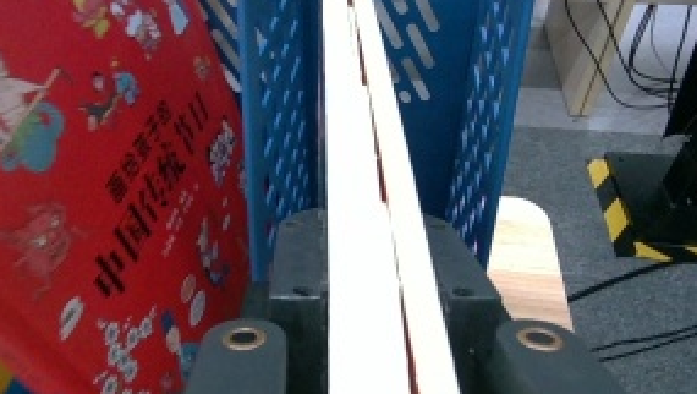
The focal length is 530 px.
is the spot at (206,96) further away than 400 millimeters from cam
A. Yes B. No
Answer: B
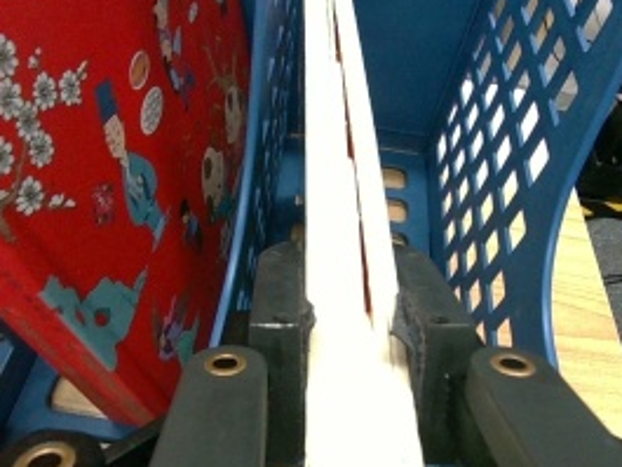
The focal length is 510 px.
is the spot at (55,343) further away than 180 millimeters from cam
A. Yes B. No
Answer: B
